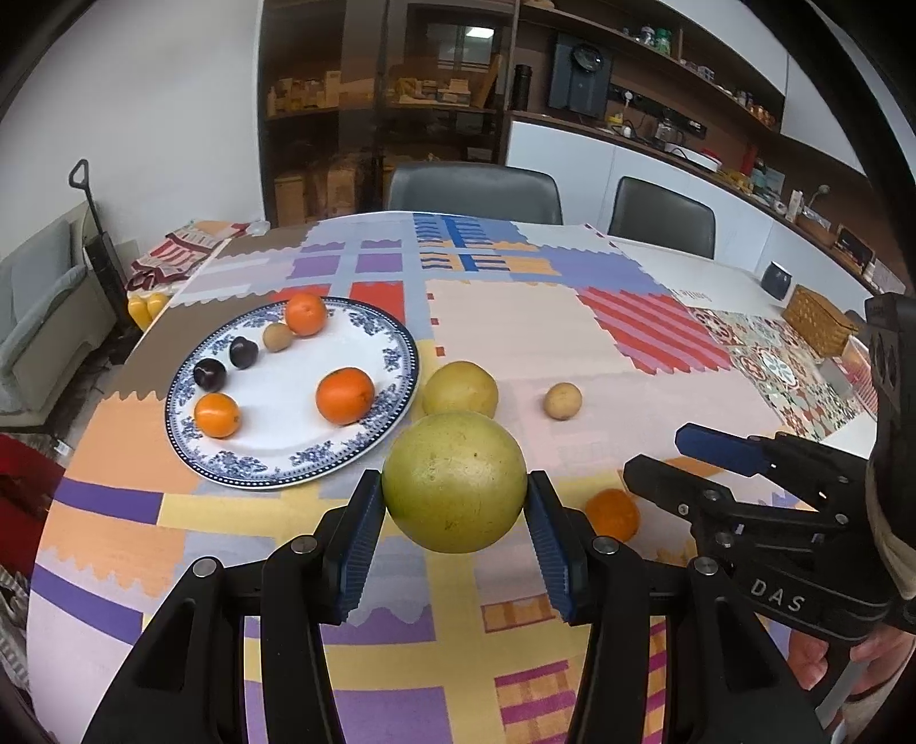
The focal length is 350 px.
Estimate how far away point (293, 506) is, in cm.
18.8
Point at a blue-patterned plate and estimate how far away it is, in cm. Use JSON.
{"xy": [284, 443], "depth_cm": 21.8}
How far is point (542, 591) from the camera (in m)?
0.166
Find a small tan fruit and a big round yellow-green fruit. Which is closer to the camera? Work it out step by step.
Small tan fruit: at (564, 399), depth: about 24.6 cm
Big round yellow-green fruit: at (453, 476), depth: about 9.2 cm
Comparison: 9.2 < 24.6
Closer: big round yellow-green fruit
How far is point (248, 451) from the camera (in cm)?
20.6
